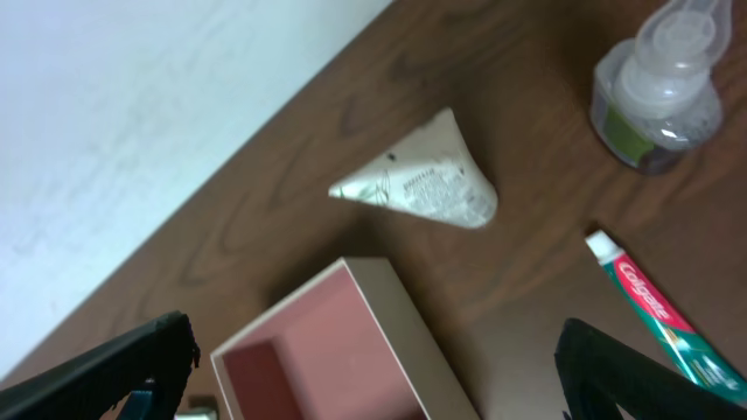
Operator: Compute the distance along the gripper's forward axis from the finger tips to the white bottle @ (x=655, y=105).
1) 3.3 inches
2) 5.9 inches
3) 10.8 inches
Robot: 2
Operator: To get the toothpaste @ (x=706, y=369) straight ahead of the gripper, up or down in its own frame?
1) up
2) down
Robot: 2
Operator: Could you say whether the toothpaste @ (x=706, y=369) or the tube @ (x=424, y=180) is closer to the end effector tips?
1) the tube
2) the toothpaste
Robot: 1
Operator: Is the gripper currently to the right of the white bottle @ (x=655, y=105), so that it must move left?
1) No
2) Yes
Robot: 1
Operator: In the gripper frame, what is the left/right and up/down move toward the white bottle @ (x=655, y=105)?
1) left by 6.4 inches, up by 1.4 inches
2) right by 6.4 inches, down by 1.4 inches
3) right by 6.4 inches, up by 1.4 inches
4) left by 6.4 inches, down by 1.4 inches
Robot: 3
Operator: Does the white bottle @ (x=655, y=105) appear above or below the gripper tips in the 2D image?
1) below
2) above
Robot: 2
